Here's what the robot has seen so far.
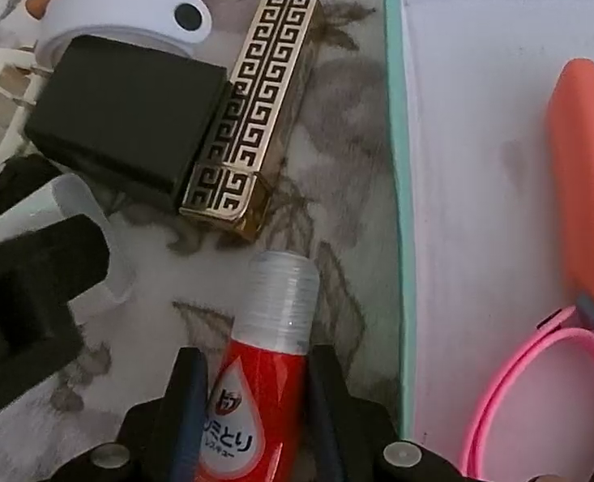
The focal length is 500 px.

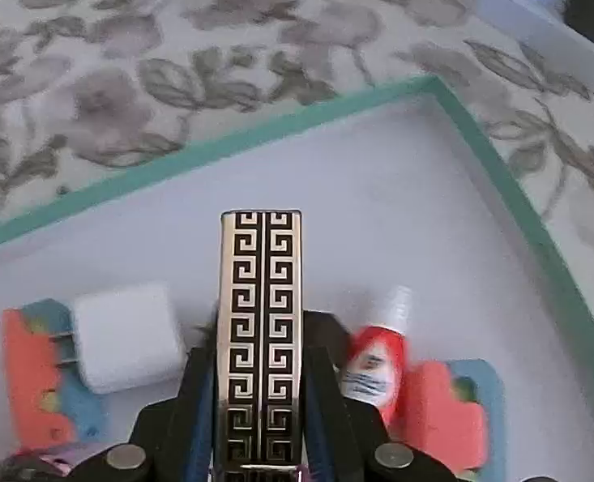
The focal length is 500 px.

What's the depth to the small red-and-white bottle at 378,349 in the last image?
19.1 cm
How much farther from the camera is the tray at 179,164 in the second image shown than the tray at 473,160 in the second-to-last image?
10.0 cm
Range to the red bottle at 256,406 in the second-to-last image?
11.0 cm
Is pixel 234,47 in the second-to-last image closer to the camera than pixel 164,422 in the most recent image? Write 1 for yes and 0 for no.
0
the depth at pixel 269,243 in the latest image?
12.1 cm
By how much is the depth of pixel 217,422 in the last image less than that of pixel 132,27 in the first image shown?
2.4 cm
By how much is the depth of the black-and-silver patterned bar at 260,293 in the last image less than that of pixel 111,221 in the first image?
4.4 cm
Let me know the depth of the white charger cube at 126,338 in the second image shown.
18.8 cm
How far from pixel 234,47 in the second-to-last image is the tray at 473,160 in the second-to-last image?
9.2 cm
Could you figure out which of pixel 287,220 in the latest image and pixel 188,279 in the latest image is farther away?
pixel 188,279 in the latest image
